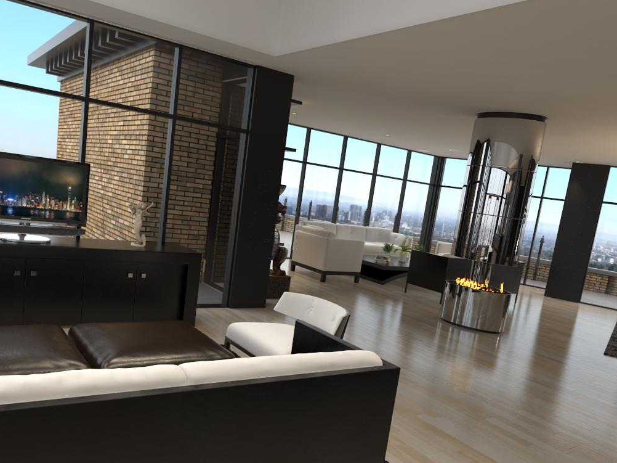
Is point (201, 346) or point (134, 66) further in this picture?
point (134, 66)

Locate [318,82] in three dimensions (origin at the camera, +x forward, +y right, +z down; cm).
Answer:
(664, 11, -175)

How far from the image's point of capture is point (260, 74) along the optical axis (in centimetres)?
615

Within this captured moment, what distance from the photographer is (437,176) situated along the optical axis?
13729 millimetres

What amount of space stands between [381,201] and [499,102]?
21.9 ft

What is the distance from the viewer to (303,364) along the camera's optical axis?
7.22ft

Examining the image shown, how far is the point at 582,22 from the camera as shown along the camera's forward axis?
3.54 m

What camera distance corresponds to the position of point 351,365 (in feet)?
7.67

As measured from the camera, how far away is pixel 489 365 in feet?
17.8

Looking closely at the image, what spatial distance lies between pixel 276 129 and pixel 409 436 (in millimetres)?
3971

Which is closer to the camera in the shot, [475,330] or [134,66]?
[134,66]

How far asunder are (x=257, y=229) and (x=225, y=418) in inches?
178

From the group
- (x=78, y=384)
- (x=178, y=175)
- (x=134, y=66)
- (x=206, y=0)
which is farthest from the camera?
(x=178, y=175)

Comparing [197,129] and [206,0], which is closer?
[206,0]

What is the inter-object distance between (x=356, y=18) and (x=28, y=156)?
9.61ft

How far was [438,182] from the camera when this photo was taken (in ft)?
45.1

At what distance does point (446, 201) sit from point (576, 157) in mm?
3881

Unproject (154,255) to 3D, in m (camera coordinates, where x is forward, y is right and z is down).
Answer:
(5.01, -1.42, 0.22)

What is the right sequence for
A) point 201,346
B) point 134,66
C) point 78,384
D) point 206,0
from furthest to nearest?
point 134,66 → point 206,0 → point 201,346 → point 78,384

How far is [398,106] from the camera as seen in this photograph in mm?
7463

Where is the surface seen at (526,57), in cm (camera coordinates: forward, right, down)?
(443, 171, -136)

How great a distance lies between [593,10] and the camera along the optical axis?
332 cm

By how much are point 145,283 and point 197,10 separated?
2.52m
